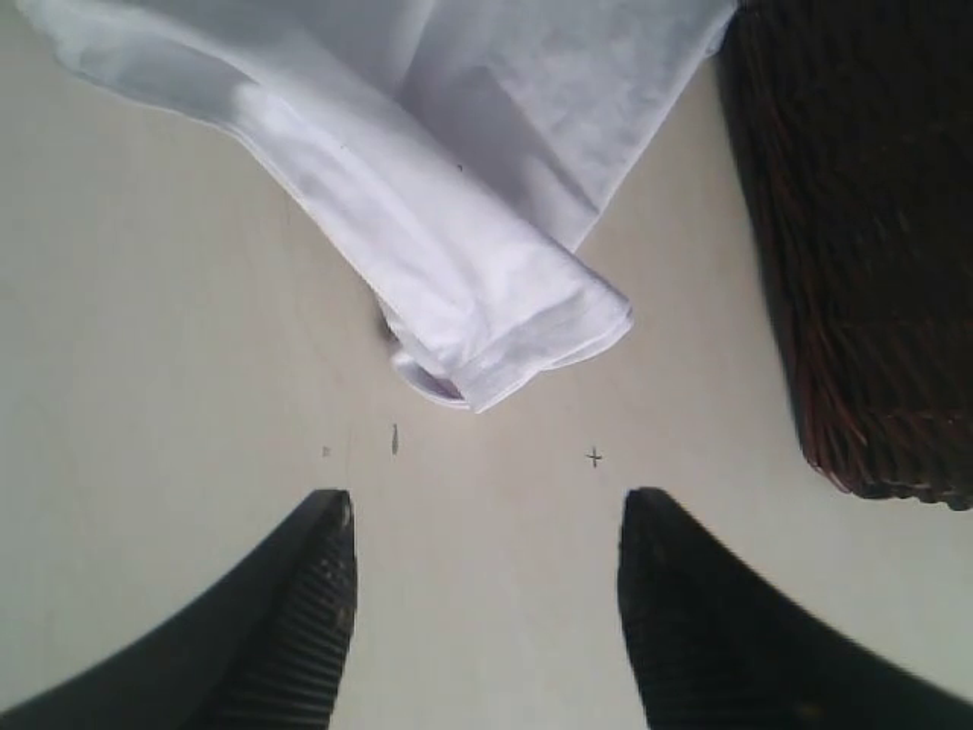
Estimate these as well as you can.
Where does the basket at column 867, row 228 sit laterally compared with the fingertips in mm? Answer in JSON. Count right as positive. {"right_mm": 181}
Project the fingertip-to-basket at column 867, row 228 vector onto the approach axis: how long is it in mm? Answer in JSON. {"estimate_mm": 244}
